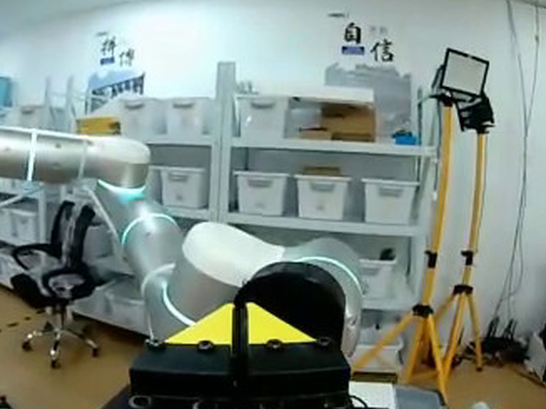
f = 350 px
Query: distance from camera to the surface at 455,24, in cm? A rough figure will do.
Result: The camera is 205 centimeters from the surface at 455,24.
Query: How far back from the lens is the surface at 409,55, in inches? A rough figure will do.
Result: It's 84 inches away.
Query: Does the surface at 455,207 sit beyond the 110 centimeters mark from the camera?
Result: Yes.
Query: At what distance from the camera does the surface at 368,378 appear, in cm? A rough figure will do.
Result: The surface at 368,378 sits about 189 centimeters away.
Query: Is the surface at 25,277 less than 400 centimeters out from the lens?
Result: Yes.
